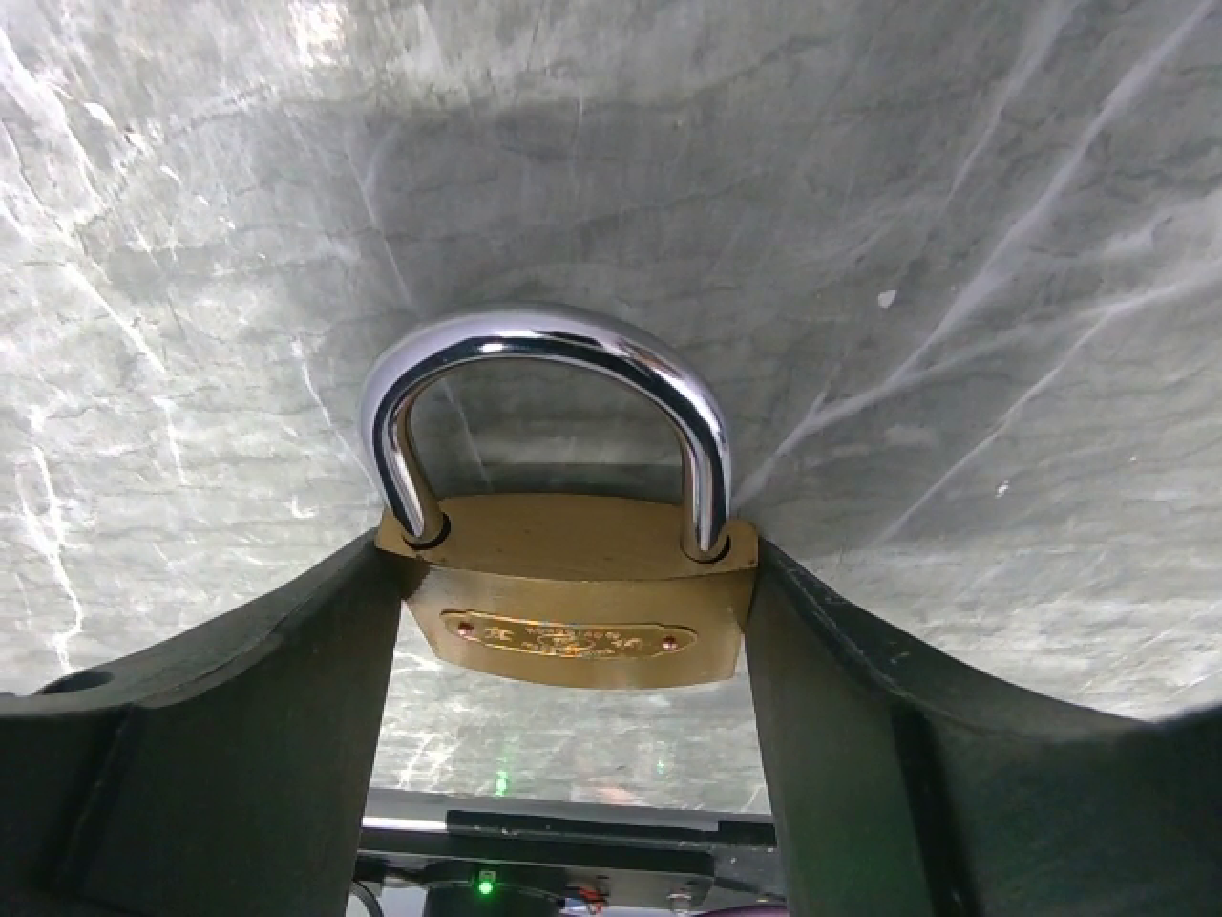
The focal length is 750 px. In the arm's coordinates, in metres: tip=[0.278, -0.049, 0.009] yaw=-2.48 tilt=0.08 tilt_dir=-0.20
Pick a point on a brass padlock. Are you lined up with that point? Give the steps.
Brass padlock: pixel (575, 591)
Going straight down, the gripper lands at: (578, 552)
Offset right in the picture ~ 0.001 m
Offset up in the picture ~ 0.011 m, ignoring height (the point only appears below the landing spot because of the viewpoint)
Picture right, in the arm's axes = (cos(yaw), sin(yaw)) = (cos(-2.48), sin(-2.48)) = (-0.789, -0.614)
Picture up, in the arm's axes = (-sin(yaw), cos(yaw)) = (0.614, -0.789)
Move = offset right * picture right + offset up * picture up = 0.001 * (-0.789, -0.614) + 0.011 * (0.614, -0.789) = (0.006, -0.009) m
Goal = tip + move = (0.278, -0.049) + (0.006, -0.009) = (0.284, -0.058) m
Length of the move = sqrt(0.006**2 + (-0.009)**2) = 0.011 m
Lined up (within 0.02 m)? 0.011 < 0.02, so yes
